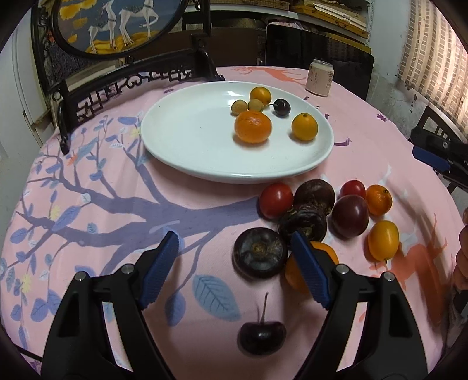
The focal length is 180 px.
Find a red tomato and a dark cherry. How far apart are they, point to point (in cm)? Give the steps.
Red tomato: at (276, 200), depth ≈ 14.5 cm
Dark cherry: at (281, 106), depth ≈ 25.8 cm
Difference across the image ≈ 14.3 cm
Depth difference = 25.8 - 14.5 = 11.3 cm
Distance = sqrt(difference across the image^2 + depth difference^2) = sqrt(14.3^2 + 11.3^2) = 18.2 cm
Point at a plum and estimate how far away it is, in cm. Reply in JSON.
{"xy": [349, 215], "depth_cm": 12.9}
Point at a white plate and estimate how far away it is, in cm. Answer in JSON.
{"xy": [187, 140], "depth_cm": 22.1}
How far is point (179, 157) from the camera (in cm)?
19.5
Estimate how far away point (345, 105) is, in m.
0.35
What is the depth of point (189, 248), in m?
0.14
